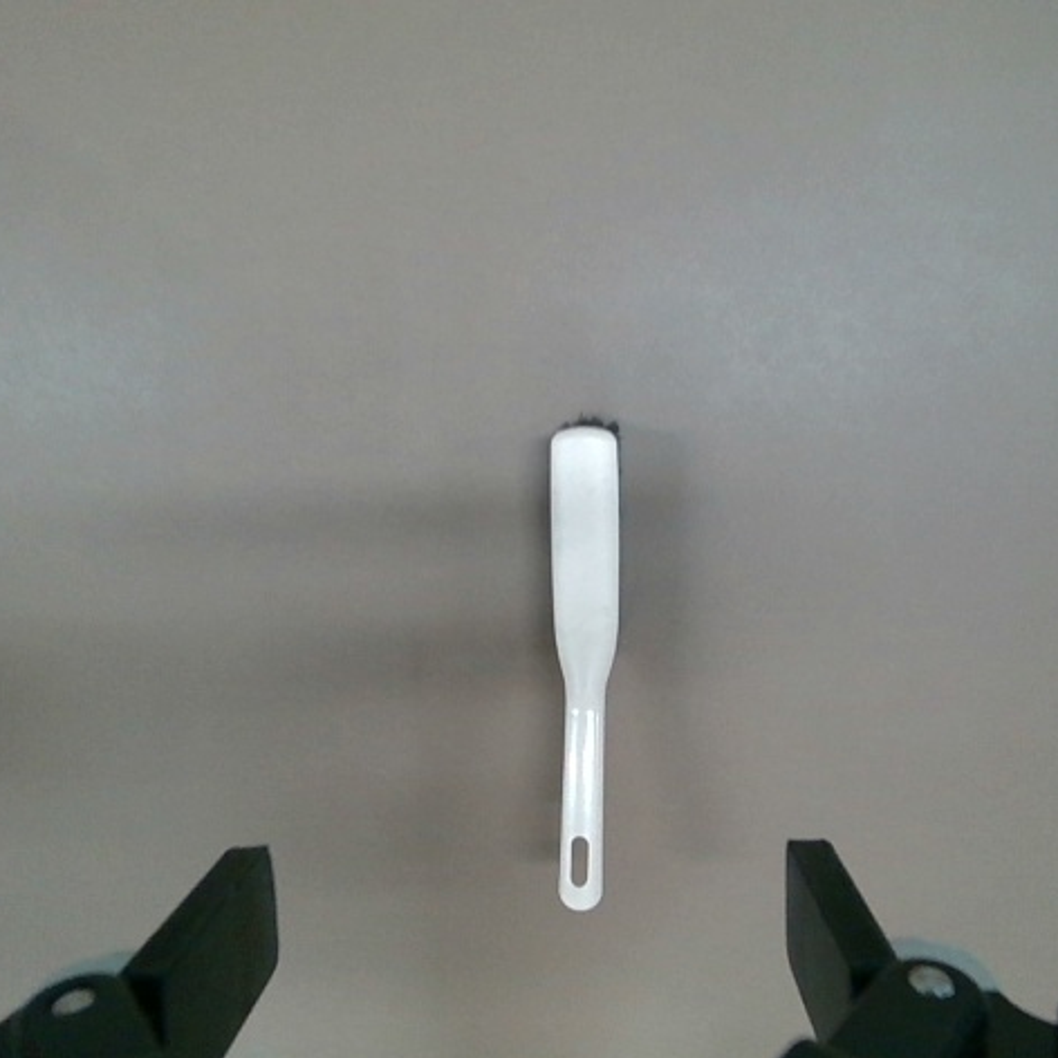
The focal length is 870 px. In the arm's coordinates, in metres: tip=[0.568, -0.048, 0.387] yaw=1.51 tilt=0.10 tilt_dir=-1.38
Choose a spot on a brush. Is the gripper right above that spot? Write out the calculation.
Brush: at (586, 563)
Going straight down, the gripper lands at: (626, 546)
Error right in the picture ≈ -0.022 m
Error up in the picture ≈ -0.005 m
Picture right, in the arm's axes = (cos(yaw), sin(yaw)) = (cos(1.51), sin(1.51)) = (0.061, 0.998)
Picture up, in the arm's axes = (-sin(yaw), cos(yaw)) = (-0.998, 0.061)
Move = error right * picture right + error up * picture up = -0.022 * (0.061, 0.998) + (-0.005) * (-0.998, 0.061) = (0.004, -0.022) m
New position = tip + move = (0.568, -0.048) + (0.004, -0.022) = (0.572, -0.070) m
Length of the move = sqrt(0.004^2 + (-0.022)^2) = 0.022 m
Lined up (within 0.02 m)? 0.022 >= 0.02, so no
